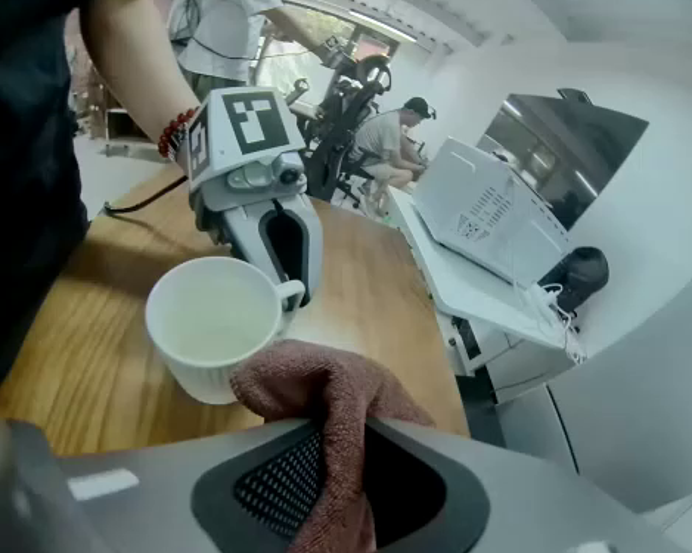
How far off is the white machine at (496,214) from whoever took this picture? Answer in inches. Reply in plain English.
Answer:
Relative to the camera, the white machine at (496,214) sits at a depth of 19.7in.
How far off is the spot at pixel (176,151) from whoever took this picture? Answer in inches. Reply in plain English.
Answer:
Relative to the camera, the spot at pixel (176,151) sits at a depth of 7.4in.
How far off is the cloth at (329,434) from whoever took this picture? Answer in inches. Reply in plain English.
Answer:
Relative to the camera, the cloth at (329,434) sits at a depth of 3.2in.
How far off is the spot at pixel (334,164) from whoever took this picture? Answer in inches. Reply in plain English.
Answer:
Relative to the camera, the spot at pixel (334,164) sits at a depth of 44.4in.
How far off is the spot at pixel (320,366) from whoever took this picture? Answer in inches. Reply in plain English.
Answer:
Relative to the camera, the spot at pixel (320,366) sits at a depth of 3.8in.
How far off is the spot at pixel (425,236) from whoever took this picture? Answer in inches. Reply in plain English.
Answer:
Relative to the camera, the spot at pixel (425,236) sits at a depth of 23.5in.
